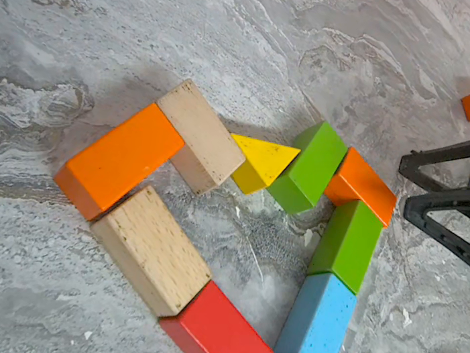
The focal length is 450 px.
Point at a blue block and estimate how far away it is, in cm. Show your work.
Pixel: (312, 336)
Edge pixels: (289, 314), (343, 338)
Apparent span = √((343 - 289)² + (338 - 314)²) = 59 px
True span ≈ 3.8 cm
Depth = focal length × true span / apparent span = 450 × 3.8 / 59 = 29.0 cm
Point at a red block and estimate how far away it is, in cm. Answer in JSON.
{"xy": [209, 331], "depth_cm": 24.1}
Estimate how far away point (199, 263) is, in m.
0.25
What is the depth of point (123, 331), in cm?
23.9
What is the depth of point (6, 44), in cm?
24.2
